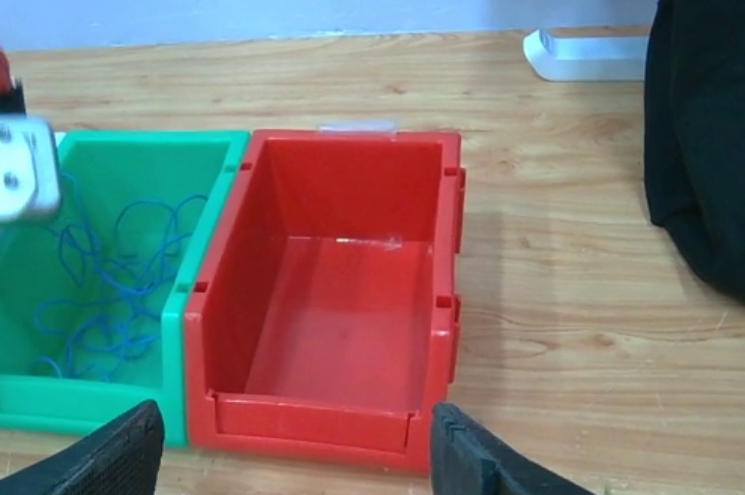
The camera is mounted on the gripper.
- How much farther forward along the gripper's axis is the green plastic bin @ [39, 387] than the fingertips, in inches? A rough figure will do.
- 4 inches
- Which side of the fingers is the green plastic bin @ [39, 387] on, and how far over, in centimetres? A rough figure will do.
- left by 14 centimetres
